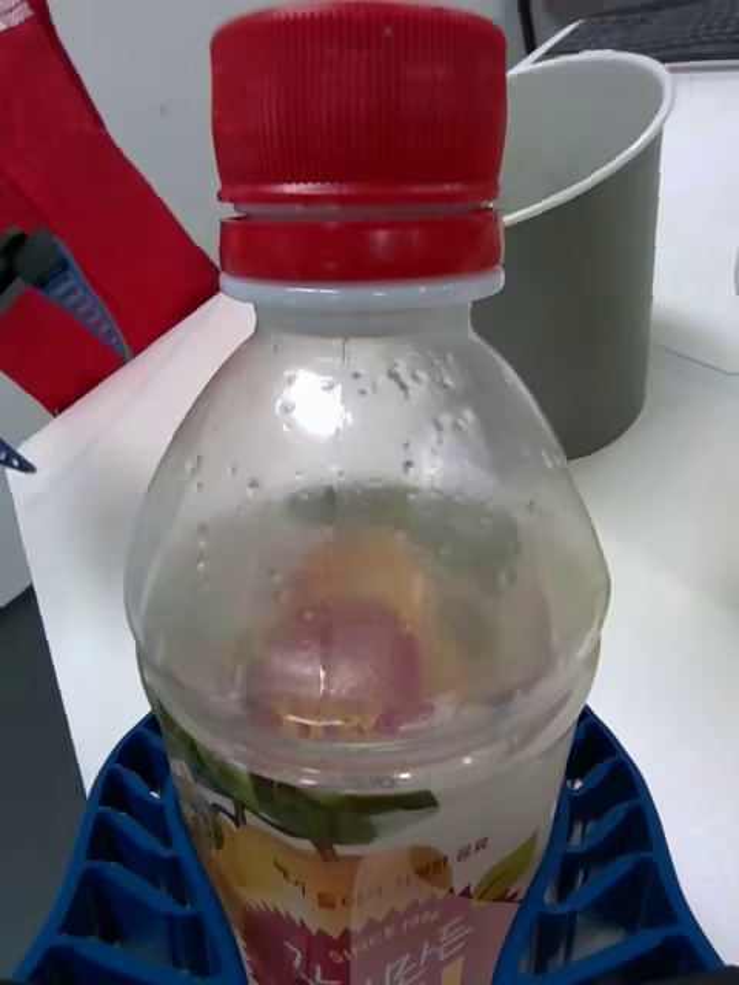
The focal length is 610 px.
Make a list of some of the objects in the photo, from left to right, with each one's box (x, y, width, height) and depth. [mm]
1. red cloth: [0, 0, 217, 411], 767 mm
2. gray bucket: [473, 52, 201, 405], 307 mm

